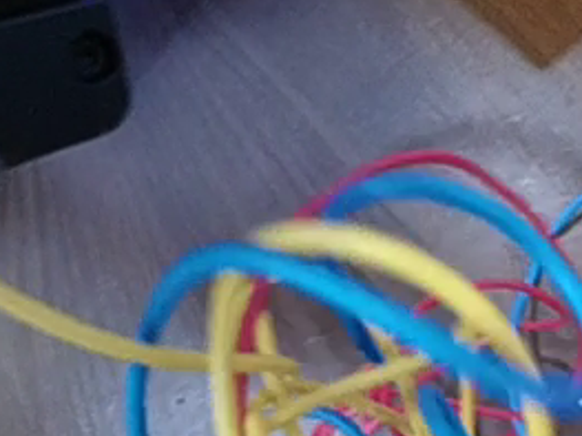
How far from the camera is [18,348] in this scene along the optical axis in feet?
1.037

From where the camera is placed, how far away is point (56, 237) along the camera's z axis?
331 mm

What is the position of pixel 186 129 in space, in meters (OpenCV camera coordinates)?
(-0.042, -0.037, 0.306)

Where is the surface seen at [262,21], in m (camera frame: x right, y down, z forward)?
(-0.011, -0.082, 0.307)

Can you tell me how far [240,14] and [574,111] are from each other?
0.161m

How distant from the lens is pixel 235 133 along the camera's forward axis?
0.288 meters

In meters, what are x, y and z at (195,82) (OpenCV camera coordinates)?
(-0.040, -0.058, 0.317)

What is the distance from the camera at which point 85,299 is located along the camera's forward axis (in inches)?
11.82

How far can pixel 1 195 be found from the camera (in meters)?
0.378

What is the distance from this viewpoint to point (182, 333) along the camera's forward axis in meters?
0.262

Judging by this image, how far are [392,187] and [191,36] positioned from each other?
0.470 ft

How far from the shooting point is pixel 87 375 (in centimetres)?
28.2

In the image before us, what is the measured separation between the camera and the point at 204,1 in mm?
339

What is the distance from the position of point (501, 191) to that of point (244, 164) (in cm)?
10.3

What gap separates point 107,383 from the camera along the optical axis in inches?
10.75
